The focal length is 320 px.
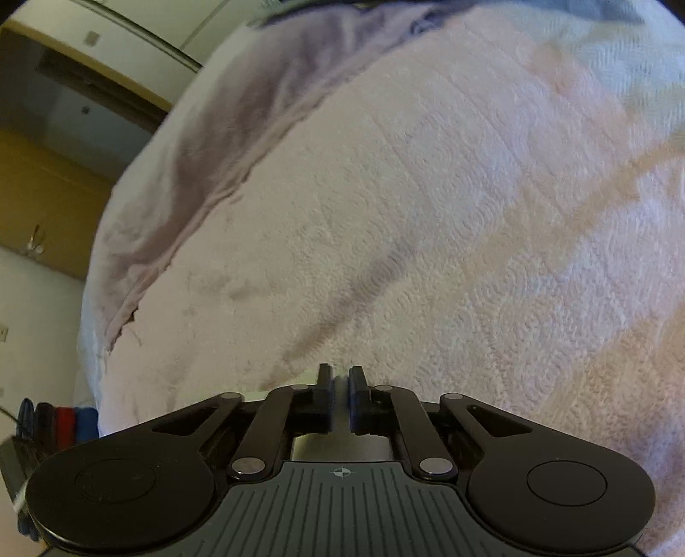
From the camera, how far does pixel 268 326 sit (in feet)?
0.726

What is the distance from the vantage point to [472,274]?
0.133 m

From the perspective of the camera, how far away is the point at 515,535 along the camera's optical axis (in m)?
0.035

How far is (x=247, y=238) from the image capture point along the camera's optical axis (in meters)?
0.285

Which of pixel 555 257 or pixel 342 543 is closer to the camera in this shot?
pixel 342 543

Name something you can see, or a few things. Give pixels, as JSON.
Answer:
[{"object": "wooden door", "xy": [38, 205]}]

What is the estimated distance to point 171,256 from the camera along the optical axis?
17.21 inches

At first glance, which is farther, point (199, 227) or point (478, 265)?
point (199, 227)

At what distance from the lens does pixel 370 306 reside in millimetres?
168

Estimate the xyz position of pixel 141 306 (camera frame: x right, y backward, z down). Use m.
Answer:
(-0.337, -0.480, 0.016)

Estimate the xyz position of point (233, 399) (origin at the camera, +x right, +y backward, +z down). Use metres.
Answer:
(-0.031, -0.088, 0.030)

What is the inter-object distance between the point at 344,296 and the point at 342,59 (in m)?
0.280

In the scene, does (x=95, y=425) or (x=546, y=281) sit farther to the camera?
(x=95, y=425)

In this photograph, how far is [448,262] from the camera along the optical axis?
0.467 feet

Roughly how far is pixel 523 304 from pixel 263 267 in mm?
191

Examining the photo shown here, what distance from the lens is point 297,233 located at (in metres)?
0.230

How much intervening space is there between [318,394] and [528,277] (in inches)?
3.84

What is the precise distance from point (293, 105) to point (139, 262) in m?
0.367
